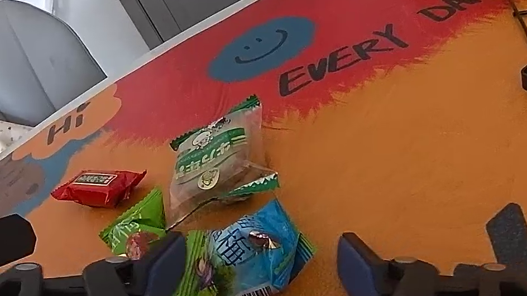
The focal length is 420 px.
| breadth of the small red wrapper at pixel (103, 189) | 2.2 cm |
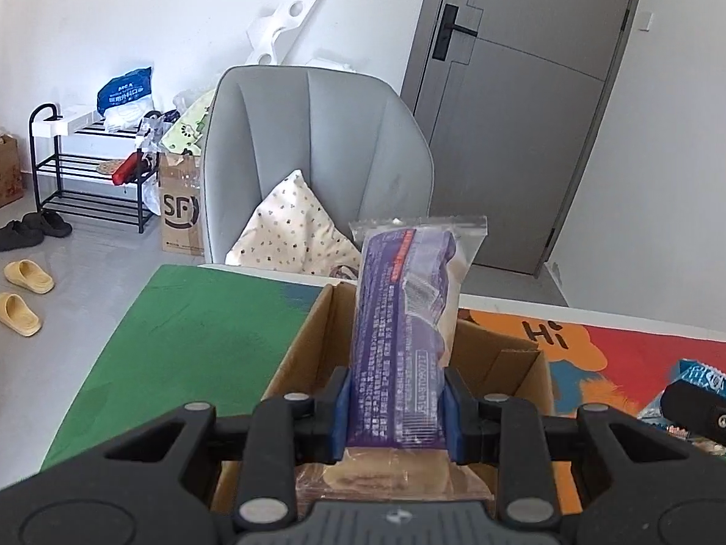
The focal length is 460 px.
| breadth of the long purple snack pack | 2.9 cm |
